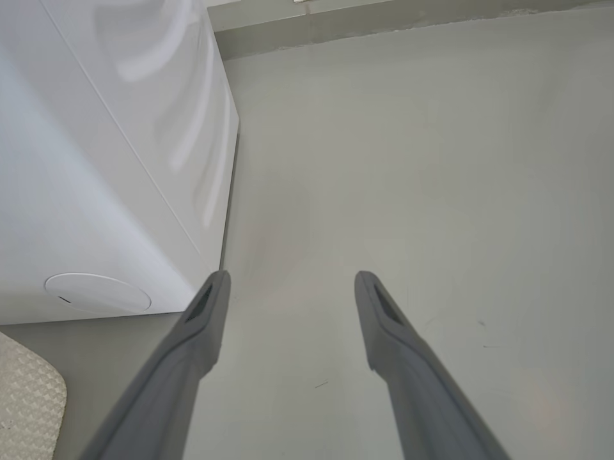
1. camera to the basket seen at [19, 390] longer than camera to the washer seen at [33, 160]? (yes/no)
Yes.
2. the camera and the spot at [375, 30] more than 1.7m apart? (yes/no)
No.
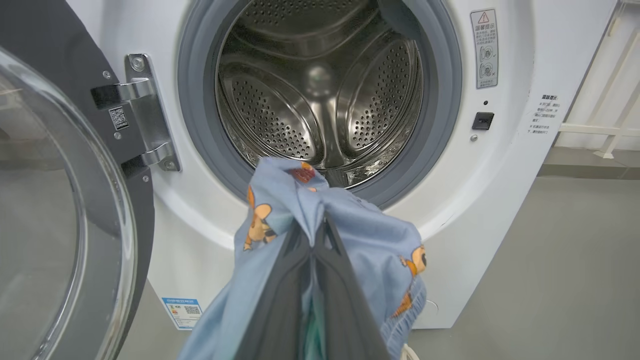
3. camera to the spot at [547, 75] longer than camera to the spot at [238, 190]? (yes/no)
No.
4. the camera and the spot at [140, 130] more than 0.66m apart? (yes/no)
No.
